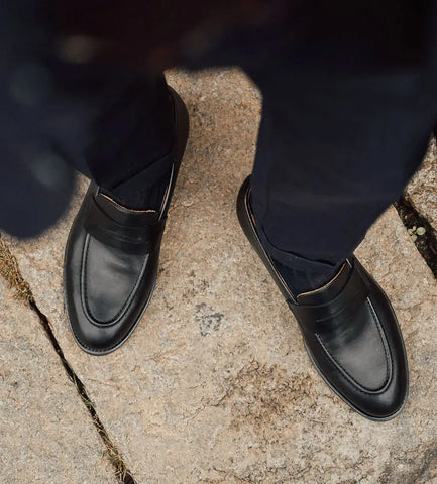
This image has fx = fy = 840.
The camera's distance to the spot at (219, 239) comes out to 94.2 centimetres.
From the lens, the spot at (244, 386) is about 90.8 centimetres away.
The estimated depth of the shoe vamp at (360, 349) from the camera is 88.1 centimetres.
The scene depth at the penny loafer strap at (121, 231) is 86.2 centimetres.
A string stretched from the penny loafer strap at (121, 231) to the shoe vamp at (360, 349) would measure 27.8 centimetres.
The Euclidean distance from the spot at (219, 239) to the black leather loafer at (116, 259) measures 12.4 centimetres.
The depth of the black leather loafer at (116, 259) is 88.7 centimetres.
